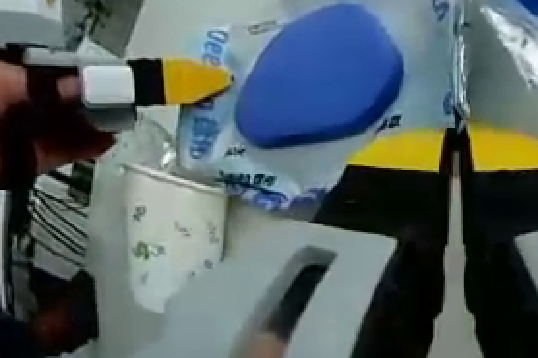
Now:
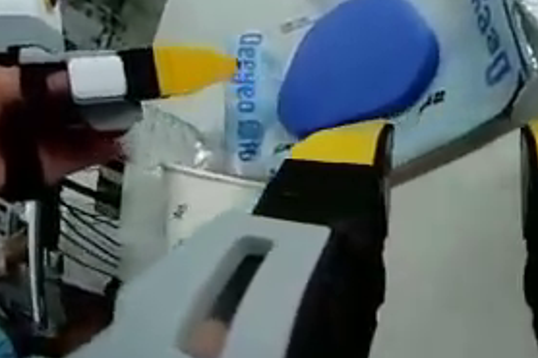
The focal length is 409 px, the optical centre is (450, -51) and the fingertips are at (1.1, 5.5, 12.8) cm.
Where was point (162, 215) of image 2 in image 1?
[122, 216]
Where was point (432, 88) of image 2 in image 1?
[390, 111]
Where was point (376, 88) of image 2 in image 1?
[337, 103]
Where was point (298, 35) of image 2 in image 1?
[265, 39]
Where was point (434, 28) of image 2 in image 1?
[400, 48]
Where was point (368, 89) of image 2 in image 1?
[329, 104]
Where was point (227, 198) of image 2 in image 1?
[184, 203]
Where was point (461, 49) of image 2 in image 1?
[423, 74]
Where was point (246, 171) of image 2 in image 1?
[195, 170]
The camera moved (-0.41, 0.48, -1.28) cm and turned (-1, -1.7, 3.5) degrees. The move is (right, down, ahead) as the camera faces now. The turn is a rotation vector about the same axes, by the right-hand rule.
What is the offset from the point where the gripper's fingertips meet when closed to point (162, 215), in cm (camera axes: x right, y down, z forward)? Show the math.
Same point in image 1: (122, 216)
Lens distortion: too large to triangulate
Estimated depth: about 14.6 cm
Right of the camera: about -15.9 cm
Down from the camera: about 14.7 cm
From the fingertips = (right, down, depth) - fingertips = (-15.9, 14.7, 14.6) - (1.1, 5.5, 12.8) = (-17.0, 9.2, 1.8) cm
Between the fingers? no
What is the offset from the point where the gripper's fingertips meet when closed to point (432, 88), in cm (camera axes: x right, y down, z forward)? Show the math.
Same point in image 1: (390, 111)
Lens distortion: too large to triangulate
Estimated depth: about 16.5 cm
Right of the camera: about -0.8 cm
Down from the camera: about 5.8 cm
From the fingertips = (right, down, depth) - fingertips = (-0.8, 5.8, 16.5) - (1.1, 5.5, 12.8) = (-1.9, 0.3, 3.7) cm
Between the fingers? no
